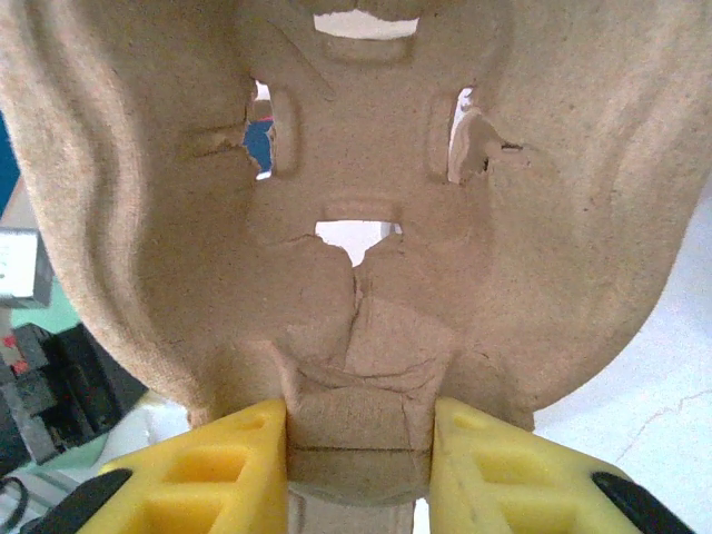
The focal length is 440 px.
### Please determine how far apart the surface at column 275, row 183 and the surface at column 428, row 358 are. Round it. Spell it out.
five centimetres

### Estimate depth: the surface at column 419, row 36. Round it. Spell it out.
nine centimetres

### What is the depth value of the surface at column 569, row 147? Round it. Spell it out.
seven centimetres

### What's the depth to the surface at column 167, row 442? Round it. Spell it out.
seven centimetres

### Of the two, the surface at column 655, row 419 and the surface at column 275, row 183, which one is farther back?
the surface at column 655, row 419

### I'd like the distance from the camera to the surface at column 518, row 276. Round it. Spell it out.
nine centimetres

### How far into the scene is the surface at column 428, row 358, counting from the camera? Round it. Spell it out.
nine centimetres

